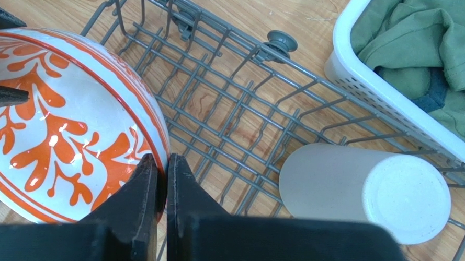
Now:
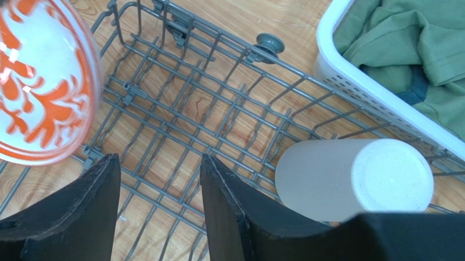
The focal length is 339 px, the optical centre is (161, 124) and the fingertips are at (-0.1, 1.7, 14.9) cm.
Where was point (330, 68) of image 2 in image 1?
[344, 69]
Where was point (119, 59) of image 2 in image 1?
[120, 50]
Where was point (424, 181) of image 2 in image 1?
[441, 202]
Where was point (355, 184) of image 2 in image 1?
[366, 202]
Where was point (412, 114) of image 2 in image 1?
[429, 123]
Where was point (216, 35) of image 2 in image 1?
[224, 31]
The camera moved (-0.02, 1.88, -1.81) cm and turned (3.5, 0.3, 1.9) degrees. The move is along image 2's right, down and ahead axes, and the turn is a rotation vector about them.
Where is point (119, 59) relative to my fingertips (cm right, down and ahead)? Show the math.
Match in image 1: (120, 50)
Lens distortion: small
Without the rotation = (120, 50) rotated by (-3.5, -0.3, -1.9) degrees = (117, 73)
Shift in y = 73 - 59 = 14 px
Pixels from centre = 73 - 124 = -51 px
Depth = (focal length × move down - pixels from centre × move ahead) / shift = (339 × 1.88 - (-51) × (-1.81)) / 14 = (637.32 - 92.31) / 14 = 545.01 / 14 = 38.9 cm
Right of the camera = (x - centre x) × depth / focal length = (119 - 161) × 38.9 / 339 = -4.8 cm
Down from the camera = (y - centre y) × depth / focal length = (59 - 124) × 38.9 / 339 = -7.5 cm
Offset = (right, down, depth) - fingertips = (-4.8, -7.5, 38.9) - (-0.1, 1.7, 14.9) = (-4.7, -9.2, 24.0) cm
If I closed now, would that point be between the fingertips? no
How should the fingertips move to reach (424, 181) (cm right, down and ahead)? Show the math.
Match in image 1: (441, 202)
Lens distortion: small
Without the rotation = (441, 202) rotated by (-3.5, -0.3, -1.9) degrees = (445, 214)
Shift in y = 214 - 181 = 33 px
Pixels from centre = 214 - 124 = 90 px
Depth = (focal length × move down - pixels from centre × move ahead) / shift = (339 × 1.88 - 90 × (-1.81)) / 33 = (637.32 - (-162.9)) / 33 = 800.22 / 33 = 24.2 cm
Right of the camera ≈ 19.1 cm
Down from the camera ≈ 4.2 cm
Offset = (right, down, depth) - fingertips = (19.1, 4.2, 24.2) - (-0.1, 1.7, 14.9) = (19.2, 2.5, 9.3) cm
If I closed now, would that point be between the fingertips? no
